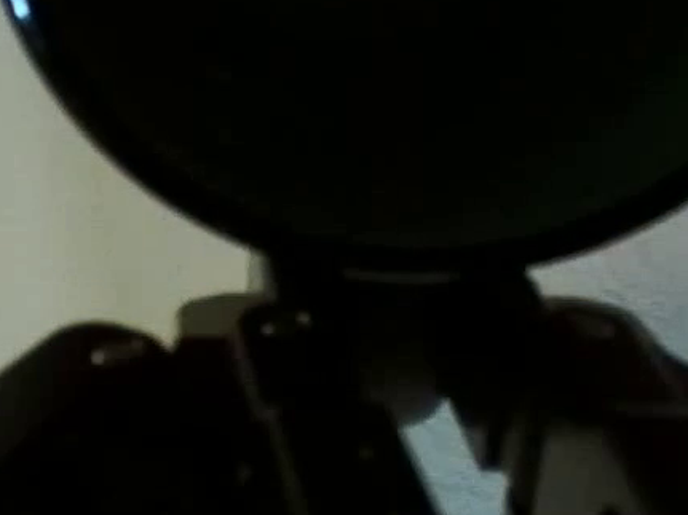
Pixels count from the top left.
- camera range to point (527,472) (millimeters): 137
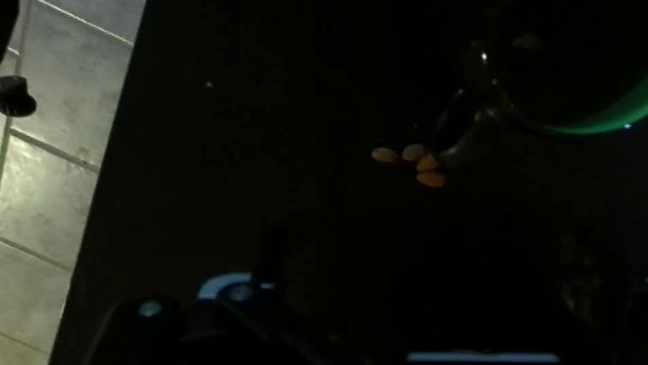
- camera range to point (328,113) (millimeters): 332
